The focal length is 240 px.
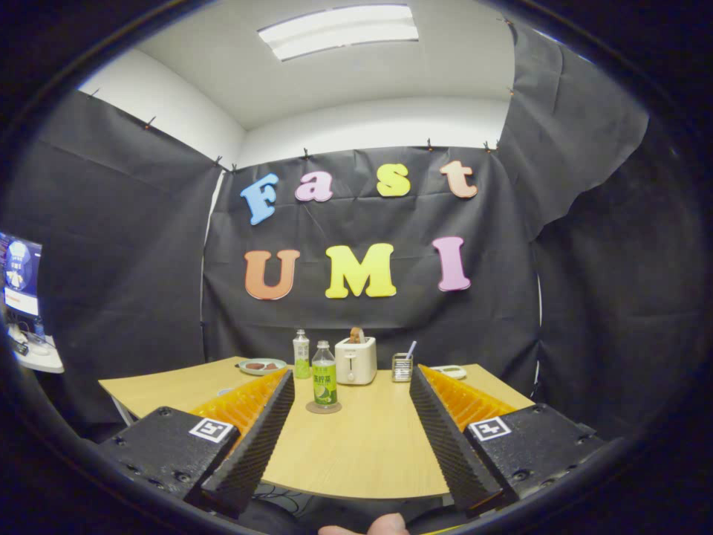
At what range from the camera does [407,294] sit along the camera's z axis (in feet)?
3.55

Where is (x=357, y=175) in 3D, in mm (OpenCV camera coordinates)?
(7, -617, 1310)

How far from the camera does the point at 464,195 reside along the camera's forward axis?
115.4 centimetres

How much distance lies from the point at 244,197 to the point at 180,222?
460 mm

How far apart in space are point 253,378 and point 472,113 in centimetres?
246.3

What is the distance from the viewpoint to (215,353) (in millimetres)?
1085

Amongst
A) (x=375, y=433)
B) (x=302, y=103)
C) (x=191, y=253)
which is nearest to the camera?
(x=375, y=433)

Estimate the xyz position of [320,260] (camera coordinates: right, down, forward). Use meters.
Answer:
(-0.179, -0.041, 1.186)

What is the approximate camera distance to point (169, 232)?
3.262ft

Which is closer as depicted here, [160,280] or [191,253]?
[160,280]

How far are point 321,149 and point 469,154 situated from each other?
1013 mm

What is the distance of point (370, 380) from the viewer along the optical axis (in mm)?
743

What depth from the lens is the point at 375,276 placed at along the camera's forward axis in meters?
1.13

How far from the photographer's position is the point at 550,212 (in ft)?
2.40

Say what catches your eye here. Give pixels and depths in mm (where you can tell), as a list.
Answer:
- wooden table [362, 446]: 331 mm
- monitor [19, 275]
- small cup [402, 367]: 767 mm
- round coaster [324, 408]: 522 mm
- plate [263, 365]: 861 mm
- white toaster [356, 360]: 752 mm

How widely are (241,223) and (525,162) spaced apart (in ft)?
5.30

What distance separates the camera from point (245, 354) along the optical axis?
1078mm

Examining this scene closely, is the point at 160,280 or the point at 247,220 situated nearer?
the point at 160,280
